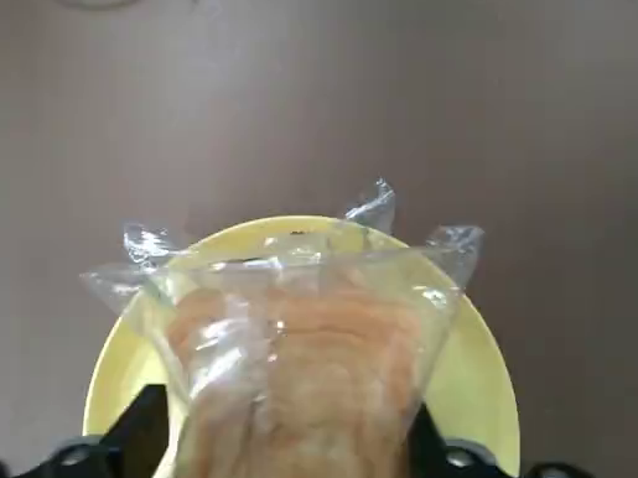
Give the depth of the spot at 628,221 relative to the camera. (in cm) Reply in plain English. Seen from the camera, the spot at 628,221 lies at a depth of 24.0 centimetres.
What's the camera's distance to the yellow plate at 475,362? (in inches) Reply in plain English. The yellow plate at 475,362 appears at a camera distance of 8.6 inches.
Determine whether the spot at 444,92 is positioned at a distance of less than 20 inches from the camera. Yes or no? Yes
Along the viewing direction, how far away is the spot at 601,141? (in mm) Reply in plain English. The spot at 601,141 sits 250 millimetres from the camera.
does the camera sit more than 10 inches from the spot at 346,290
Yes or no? No
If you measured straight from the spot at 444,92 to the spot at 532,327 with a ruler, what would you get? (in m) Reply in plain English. distance from the spot at 444,92 to the spot at 532,327 is roughly 0.129 metres
